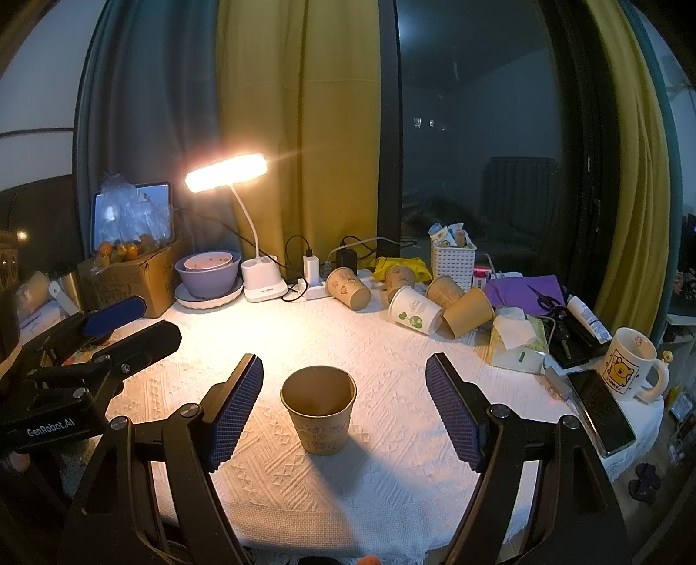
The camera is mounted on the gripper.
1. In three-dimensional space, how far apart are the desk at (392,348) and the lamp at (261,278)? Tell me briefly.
approx 13.9 inches
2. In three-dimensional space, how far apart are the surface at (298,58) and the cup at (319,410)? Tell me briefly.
approx 26.7 inches
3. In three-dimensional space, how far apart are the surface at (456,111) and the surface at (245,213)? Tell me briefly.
approx 24.7 inches
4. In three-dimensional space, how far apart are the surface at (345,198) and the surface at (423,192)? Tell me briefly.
approx 8.9 inches
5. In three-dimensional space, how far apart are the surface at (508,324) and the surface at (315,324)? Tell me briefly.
approx 13.4 inches
